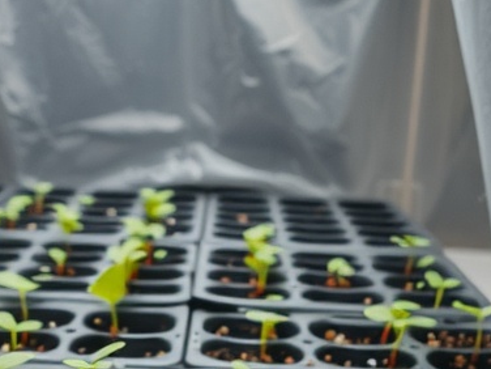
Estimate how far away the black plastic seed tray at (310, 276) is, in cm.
48.8
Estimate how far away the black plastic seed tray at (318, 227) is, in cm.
64.2
